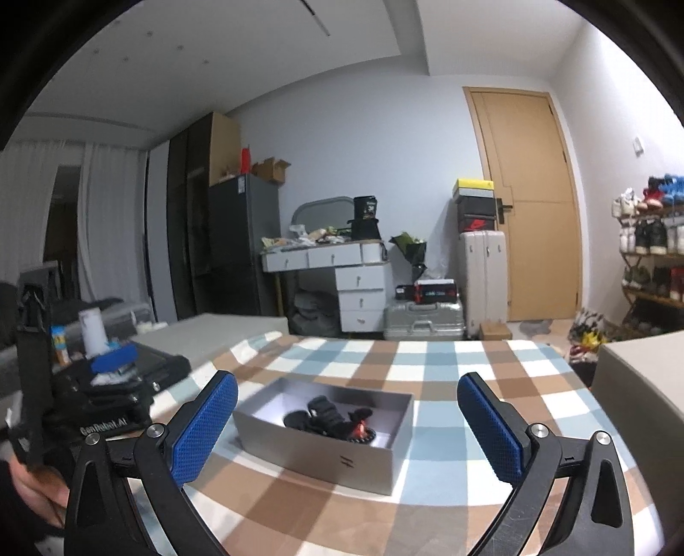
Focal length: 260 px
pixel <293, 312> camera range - 7 feet
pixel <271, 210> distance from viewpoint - 7 feet
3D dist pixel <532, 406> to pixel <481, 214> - 5 feet
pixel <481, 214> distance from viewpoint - 5 feet
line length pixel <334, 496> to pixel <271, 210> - 8 feet
